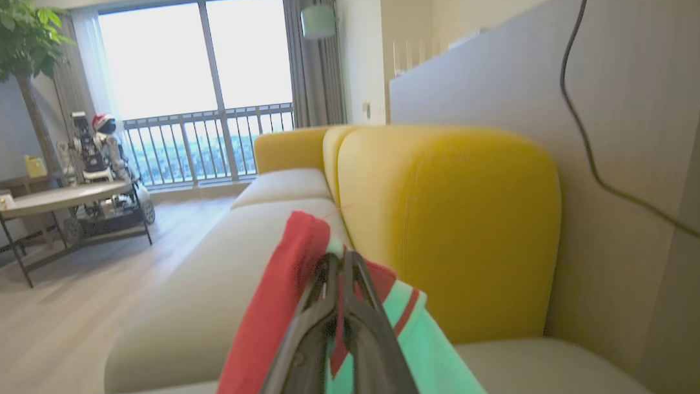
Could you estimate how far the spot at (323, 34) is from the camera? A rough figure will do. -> 2.9 m
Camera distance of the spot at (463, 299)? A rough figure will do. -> 0.5 m
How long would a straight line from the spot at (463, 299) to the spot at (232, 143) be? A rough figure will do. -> 3.3 m
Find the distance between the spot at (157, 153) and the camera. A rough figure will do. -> 3.4 m
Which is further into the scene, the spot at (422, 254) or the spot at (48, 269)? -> the spot at (48, 269)
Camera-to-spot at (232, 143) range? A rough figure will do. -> 3.4 m
